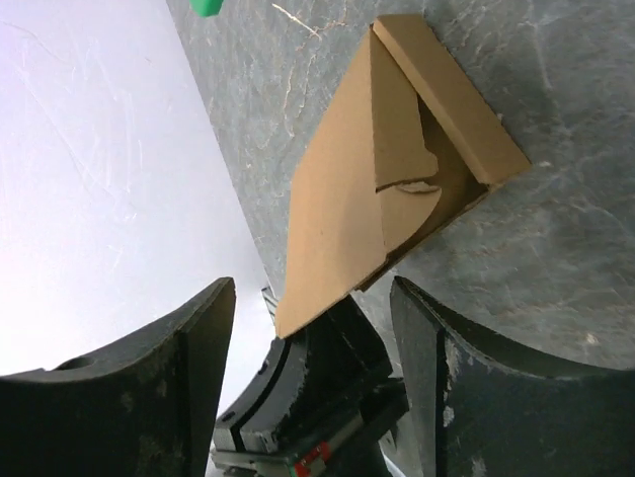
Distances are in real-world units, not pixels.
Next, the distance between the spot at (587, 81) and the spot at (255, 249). The distance is about 638 millimetres.
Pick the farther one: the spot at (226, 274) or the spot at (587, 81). It would be the spot at (226, 274).
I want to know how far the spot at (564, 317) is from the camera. It's about 165 millimetres away.
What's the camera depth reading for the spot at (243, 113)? Depth: 443 millimetres.
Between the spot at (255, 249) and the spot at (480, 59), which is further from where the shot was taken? It would be the spot at (255, 249).
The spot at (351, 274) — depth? Approximately 155 millimetres.
